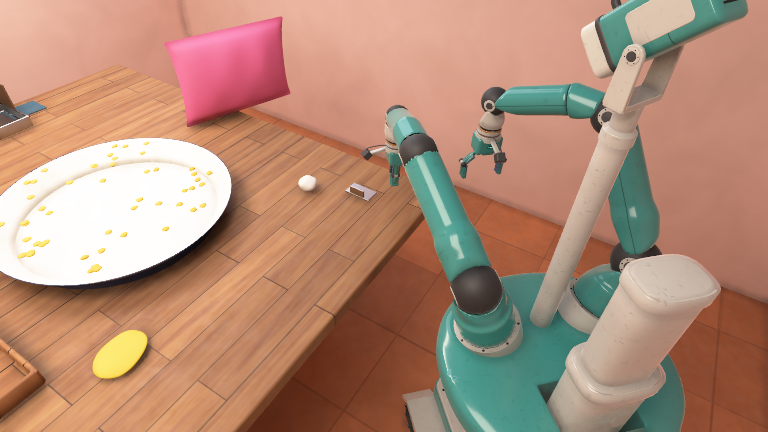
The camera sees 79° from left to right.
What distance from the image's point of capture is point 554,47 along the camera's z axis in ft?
6.861

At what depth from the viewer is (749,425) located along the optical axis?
1781mm

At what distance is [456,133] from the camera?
262.1 centimetres

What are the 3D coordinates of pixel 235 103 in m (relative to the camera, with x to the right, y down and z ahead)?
(-0.596, -0.452, 1.890)

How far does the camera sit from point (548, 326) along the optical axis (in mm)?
1138

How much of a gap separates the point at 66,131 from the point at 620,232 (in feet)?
6.395

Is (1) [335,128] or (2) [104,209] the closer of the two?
(2) [104,209]

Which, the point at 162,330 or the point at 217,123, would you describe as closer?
the point at 162,330

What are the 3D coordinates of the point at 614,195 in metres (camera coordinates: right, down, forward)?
(0.511, -0.045, 1.043)

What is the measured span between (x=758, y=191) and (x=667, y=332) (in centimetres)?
168.9

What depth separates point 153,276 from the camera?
1294 mm

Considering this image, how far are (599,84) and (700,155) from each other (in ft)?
1.713

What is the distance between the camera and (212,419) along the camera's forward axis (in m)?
1.005

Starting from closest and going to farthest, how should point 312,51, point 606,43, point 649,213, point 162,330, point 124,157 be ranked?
1. point 606,43
2. point 649,213
3. point 162,330
4. point 124,157
5. point 312,51

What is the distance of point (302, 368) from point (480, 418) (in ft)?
3.541

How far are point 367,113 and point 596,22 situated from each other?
87.33 inches

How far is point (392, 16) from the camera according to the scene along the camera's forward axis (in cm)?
242.7

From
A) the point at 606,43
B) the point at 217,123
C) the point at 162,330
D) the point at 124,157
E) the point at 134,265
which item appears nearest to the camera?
the point at 606,43

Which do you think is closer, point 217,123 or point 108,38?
point 217,123

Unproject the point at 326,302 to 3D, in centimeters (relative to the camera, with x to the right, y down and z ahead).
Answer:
(-15.3, 22.9, 124.9)

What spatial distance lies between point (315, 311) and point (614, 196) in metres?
0.771

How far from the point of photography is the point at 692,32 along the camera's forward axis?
62.4 cm

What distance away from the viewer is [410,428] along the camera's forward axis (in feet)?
5.633
